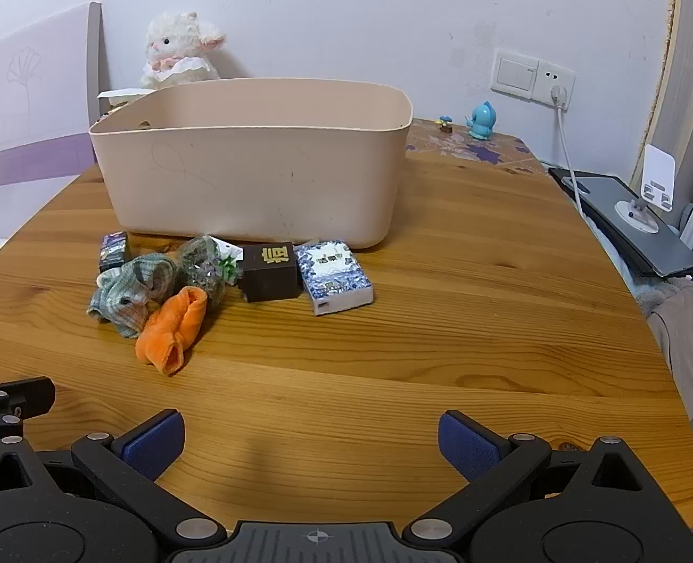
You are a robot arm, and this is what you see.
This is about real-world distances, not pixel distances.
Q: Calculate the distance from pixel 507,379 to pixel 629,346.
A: 6 inches
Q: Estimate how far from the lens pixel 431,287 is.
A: 13 inches
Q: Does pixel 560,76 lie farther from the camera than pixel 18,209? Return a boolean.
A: False
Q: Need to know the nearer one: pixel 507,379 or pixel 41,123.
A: Pixel 507,379
